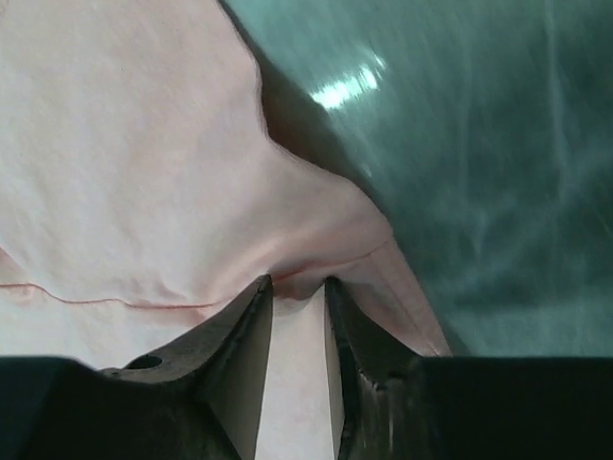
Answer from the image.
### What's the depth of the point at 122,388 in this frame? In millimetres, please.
43 millimetres.

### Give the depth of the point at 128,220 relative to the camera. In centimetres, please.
It's 19 centimetres away.

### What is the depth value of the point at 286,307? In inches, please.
It's about 7 inches away.

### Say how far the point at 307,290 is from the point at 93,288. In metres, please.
Around 0.13 metres.

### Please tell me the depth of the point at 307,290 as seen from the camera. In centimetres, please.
The point at 307,290 sits about 16 centimetres away.

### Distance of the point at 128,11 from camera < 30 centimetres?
Yep

